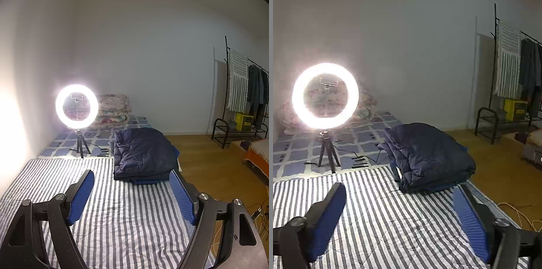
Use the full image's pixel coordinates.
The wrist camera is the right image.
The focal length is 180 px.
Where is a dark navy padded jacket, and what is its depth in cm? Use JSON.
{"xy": [426, 156], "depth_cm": 61.6}
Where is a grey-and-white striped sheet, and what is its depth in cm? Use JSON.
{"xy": [368, 232], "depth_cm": 45.8}
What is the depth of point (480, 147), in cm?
191.8
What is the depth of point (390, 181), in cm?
71.0
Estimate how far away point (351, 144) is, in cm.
107.1
